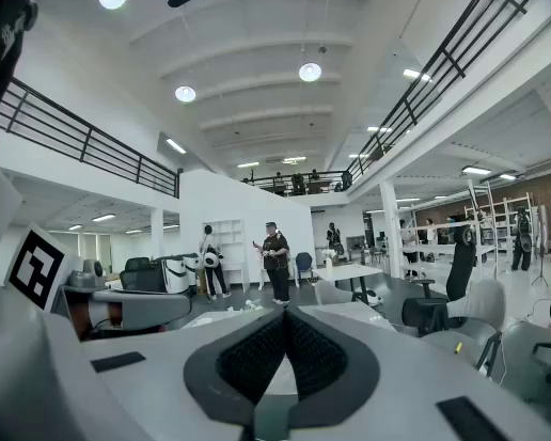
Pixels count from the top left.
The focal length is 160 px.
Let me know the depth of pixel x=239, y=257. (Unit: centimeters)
It's about 434.5cm away.
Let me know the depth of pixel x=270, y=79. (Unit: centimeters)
It's about 449.7cm away.
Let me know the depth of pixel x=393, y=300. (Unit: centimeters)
It's about 219.1cm away.
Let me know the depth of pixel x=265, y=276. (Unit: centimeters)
It's about 433.0cm away.
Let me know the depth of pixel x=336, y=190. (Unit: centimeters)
It's about 661.7cm away.
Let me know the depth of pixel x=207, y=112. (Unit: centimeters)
It's about 555.3cm away.
